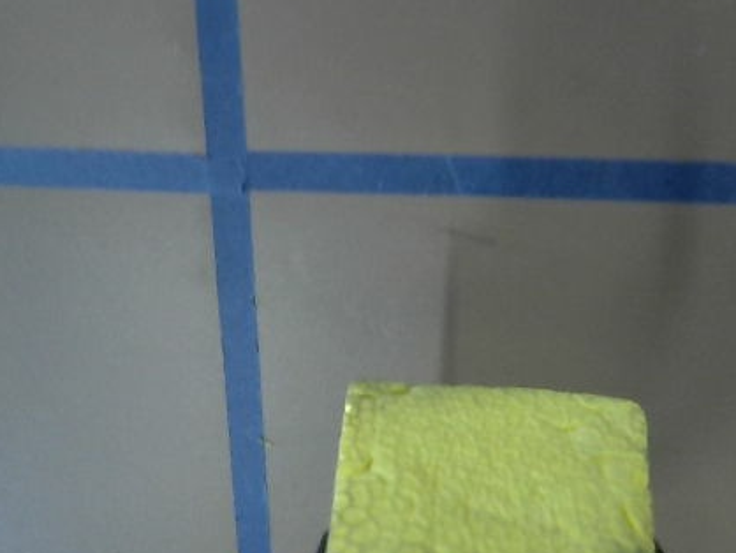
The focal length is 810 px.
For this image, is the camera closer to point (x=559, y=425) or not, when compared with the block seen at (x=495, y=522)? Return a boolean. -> false
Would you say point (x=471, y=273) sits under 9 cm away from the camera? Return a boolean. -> false
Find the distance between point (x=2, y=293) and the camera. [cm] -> 21.7 cm
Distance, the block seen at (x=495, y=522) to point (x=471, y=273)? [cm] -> 7.3 cm
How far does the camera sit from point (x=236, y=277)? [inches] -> 8.0 in
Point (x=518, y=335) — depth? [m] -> 0.197 m
